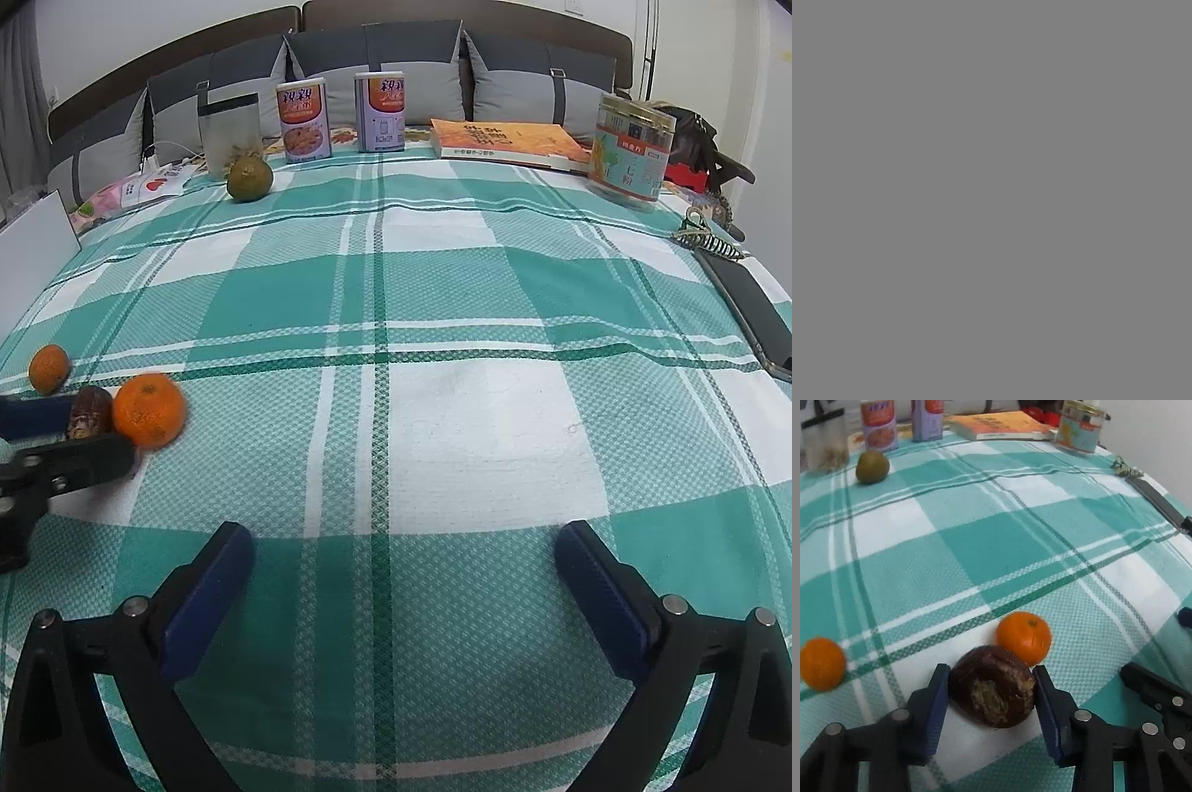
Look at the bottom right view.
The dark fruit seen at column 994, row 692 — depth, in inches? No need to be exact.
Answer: about 4 inches
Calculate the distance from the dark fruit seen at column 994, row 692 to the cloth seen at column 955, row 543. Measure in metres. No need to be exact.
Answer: about 0.13 metres
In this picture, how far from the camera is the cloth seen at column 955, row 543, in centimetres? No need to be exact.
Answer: about 19 centimetres
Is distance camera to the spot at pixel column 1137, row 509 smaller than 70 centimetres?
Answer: yep
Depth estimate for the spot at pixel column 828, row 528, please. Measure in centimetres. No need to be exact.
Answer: about 19 centimetres
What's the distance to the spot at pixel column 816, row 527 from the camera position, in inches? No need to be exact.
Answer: about 8 inches
